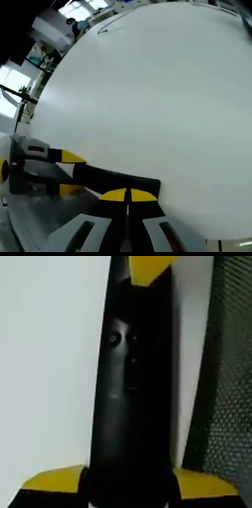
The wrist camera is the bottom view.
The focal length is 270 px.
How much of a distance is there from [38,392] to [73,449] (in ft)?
0.12

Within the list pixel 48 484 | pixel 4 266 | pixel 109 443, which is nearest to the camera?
pixel 48 484

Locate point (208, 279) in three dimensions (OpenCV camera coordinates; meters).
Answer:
(0.054, -0.065, 0.157)

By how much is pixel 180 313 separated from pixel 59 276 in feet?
0.27

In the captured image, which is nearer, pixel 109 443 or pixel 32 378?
pixel 109 443

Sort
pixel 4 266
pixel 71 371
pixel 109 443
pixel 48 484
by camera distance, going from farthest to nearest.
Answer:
pixel 4 266 → pixel 71 371 → pixel 109 443 → pixel 48 484

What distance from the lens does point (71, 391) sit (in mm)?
145

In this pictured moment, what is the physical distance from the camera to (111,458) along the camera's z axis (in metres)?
0.12

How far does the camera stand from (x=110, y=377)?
13.3 centimetres

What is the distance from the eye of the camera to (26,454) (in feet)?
0.45

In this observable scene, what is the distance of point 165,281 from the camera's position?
0.15 m

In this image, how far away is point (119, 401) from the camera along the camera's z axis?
13.0 cm

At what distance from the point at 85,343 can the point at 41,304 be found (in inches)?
1.62

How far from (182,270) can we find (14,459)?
15.4cm

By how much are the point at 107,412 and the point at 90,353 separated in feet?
0.12

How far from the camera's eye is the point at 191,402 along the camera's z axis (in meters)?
0.14

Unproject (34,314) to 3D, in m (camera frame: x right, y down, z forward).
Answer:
(-0.058, -0.041, 0.157)

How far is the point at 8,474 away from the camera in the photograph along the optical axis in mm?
135

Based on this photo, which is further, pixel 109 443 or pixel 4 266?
pixel 4 266

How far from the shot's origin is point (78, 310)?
15.6 centimetres

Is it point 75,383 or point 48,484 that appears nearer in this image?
point 48,484

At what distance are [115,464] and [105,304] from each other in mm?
88

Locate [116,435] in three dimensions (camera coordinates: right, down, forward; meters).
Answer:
(-0.005, 0.026, 0.127)
